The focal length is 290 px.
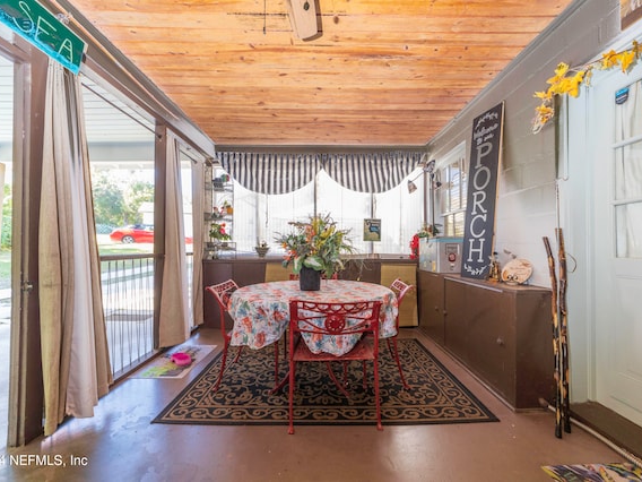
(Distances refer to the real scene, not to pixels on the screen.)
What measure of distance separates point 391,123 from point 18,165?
347cm

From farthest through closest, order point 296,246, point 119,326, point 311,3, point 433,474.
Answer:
point 119,326 > point 296,246 > point 311,3 > point 433,474

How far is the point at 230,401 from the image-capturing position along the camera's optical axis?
220 centimetres

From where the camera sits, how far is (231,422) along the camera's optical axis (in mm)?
1938

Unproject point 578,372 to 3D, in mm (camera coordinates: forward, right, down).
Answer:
(1987, 1793, 917)

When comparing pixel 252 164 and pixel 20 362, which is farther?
pixel 252 164

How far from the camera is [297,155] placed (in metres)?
4.61

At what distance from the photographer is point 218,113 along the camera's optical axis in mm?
3455

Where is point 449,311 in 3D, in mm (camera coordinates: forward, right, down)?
(2997, 1338, 734)

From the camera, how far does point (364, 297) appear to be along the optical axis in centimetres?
213

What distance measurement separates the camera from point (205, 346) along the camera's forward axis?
11.1 feet

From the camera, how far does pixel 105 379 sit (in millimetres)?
2095

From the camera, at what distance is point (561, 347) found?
173 centimetres

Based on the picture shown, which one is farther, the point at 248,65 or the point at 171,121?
the point at 171,121

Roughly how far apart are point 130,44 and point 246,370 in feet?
9.40

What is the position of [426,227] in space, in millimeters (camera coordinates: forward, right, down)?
(3979, 1462, -180)

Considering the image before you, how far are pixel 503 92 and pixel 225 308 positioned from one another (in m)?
3.09

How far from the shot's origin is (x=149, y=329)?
390 centimetres

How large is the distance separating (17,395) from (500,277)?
3.42m

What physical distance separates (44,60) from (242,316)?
1.99m

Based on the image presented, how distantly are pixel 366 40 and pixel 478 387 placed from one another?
9.43 feet

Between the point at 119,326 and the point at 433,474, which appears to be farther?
the point at 119,326

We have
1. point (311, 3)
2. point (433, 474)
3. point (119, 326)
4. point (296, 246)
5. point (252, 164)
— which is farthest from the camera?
point (252, 164)
